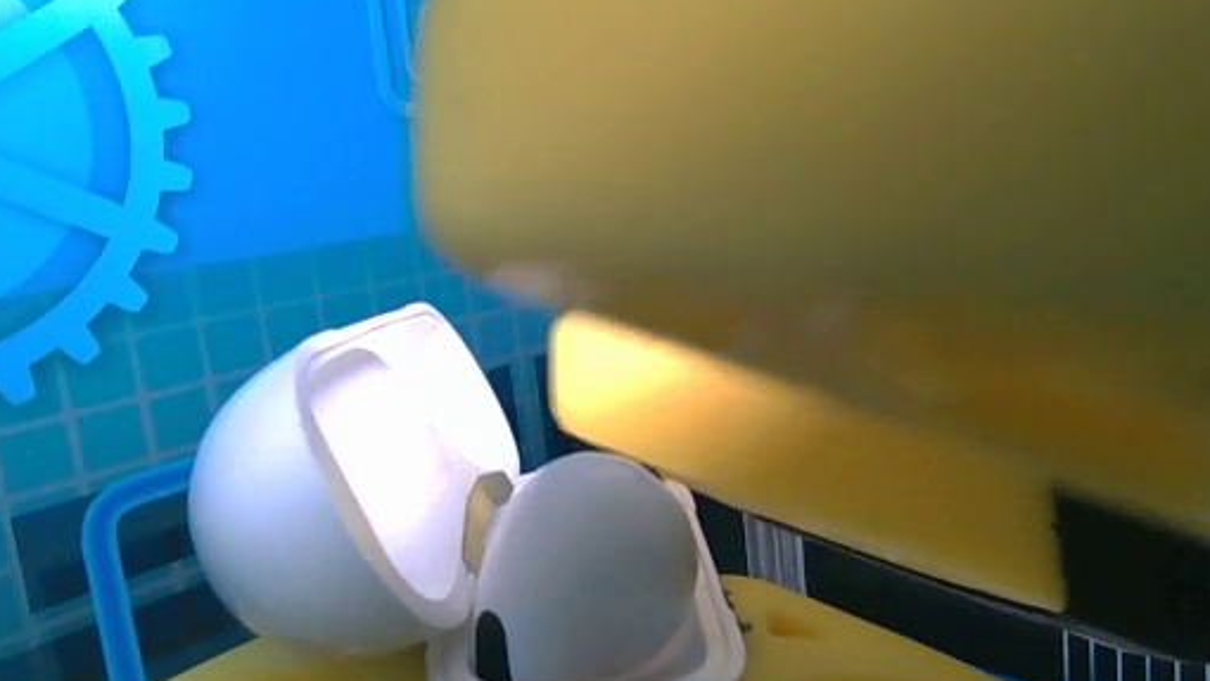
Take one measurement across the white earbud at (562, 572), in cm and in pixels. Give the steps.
True size: about 1.6 cm
Edge pixels: (480, 568), (693, 579)
Size in the image = sqrt((693 - 480)^2 + (579 - 568)^2) = 213 px
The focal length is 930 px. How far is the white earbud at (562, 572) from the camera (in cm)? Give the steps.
Depth = focal length * true size / size in the image = 930 * 1.6 / 213 = 7.0 cm
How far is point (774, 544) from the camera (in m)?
0.848
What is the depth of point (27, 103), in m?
0.468
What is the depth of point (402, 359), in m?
0.080
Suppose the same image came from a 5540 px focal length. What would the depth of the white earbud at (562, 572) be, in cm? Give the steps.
Depth = focal length * true size / size in the image = 5540 * 1.6 / 213 = 41.6 cm
